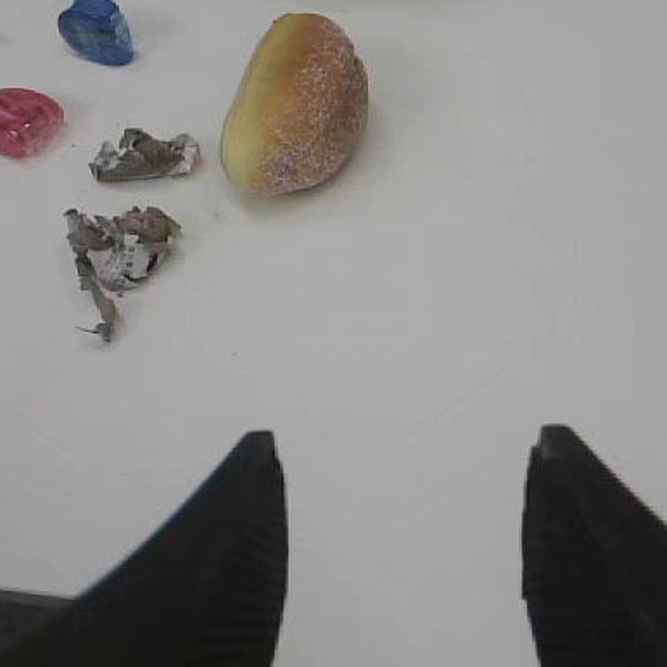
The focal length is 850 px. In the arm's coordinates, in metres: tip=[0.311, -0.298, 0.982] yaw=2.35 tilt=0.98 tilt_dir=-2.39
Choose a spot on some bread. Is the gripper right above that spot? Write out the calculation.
Bread: pixel (298, 102)
Spot straight below the gripper: (370, 666)
Offset right in the image: about -0.035 m
Offset up in the image: about 0.242 m
Image right, in the arm's axes = (cos(yaw), sin(yaw)) = (cos(2.35), sin(2.35)) = (-0.703, 0.711)
Image up, in the arm's axes = (-sin(yaw), cos(yaw)) = (-0.711, -0.703)
Move = offset right * image right + offset up * image up = -0.035 * (-0.703, 0.711) + 0.242 * (-0.711, -0.703) = (-0.147, -0.195) m
Target = tip + move = (0.311, -0.298) + (-0.147, -0.195) = (0.164, -0.493) m
Distance to move = sqrt((-0.147)^2 + (-0.195)^2) = 0.244 m
Lined up (within 0.02 m)? 0.244 >= 0.02, so no
